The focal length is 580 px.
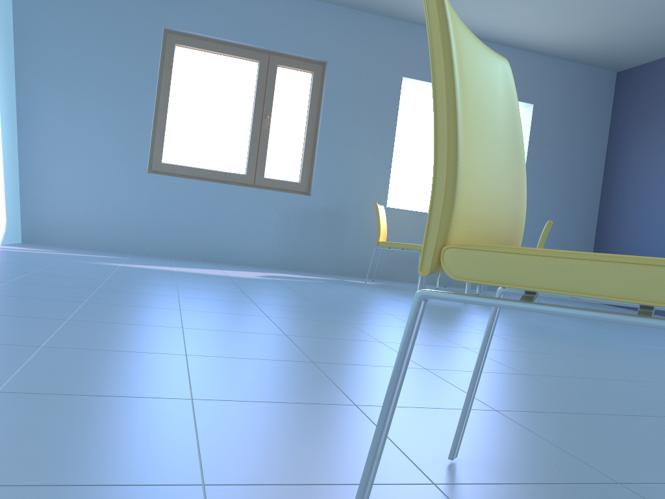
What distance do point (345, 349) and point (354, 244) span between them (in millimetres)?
3674

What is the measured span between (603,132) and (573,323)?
3434 millimetres

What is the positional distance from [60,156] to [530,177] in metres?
4.51

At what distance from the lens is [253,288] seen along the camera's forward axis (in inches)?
135

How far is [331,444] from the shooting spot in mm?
1012

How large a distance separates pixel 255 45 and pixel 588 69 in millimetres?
3560

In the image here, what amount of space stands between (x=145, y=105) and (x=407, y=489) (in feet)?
15.4

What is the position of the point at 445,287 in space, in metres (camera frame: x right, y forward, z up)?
(1.11, 5.66, -0.37)

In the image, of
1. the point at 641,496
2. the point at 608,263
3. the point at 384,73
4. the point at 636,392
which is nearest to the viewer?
the point at 608,263

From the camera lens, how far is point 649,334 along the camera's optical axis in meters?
3.57

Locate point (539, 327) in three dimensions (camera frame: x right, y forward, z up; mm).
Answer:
(1145, 3187, -433)

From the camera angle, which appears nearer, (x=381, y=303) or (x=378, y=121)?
(x=381, y=303)

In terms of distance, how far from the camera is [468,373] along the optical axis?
5.74ft

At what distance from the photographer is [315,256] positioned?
5.43 meters

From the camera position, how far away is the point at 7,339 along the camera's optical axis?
147 centimetres

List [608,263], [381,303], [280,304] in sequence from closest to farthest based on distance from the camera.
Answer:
1. [608,263]
2. [280,304]
3. [381,303]

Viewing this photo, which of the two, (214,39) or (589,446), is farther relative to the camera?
(214,39)

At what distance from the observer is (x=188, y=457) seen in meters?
0.88

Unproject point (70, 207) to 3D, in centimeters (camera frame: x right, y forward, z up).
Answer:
(-220, 482, 35)

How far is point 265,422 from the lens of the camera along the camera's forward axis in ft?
3.55

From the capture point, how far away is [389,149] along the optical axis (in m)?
5.57

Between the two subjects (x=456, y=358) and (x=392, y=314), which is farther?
(x=392, y=314)

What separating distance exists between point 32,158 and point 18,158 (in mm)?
101
